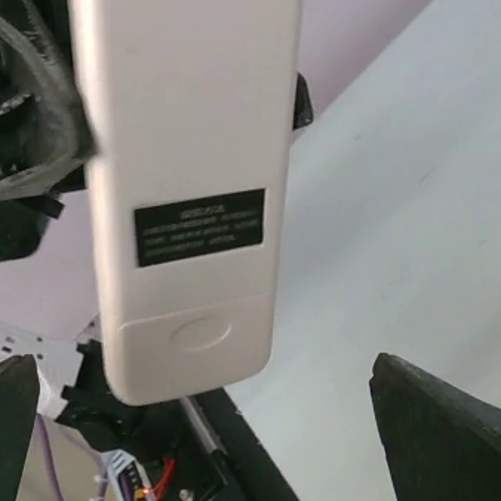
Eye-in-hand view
[request] Length of the black label at <212, 224>?
[a] 27 centimeters
[b] 4 centimeters
[c] 14 centimeters
[d] 7 centimeters
[reply] [b]
[request] Wider than 3 centimeters? I mean the black label at <212, 224>.
[a] Yes
[b] No
[reply] [b]
[request] Is the white remote control farther from the camera than the black label at <212, 224>, or is it the other way around?
[a] the black label
[b] the white remote control
[reply] [a]
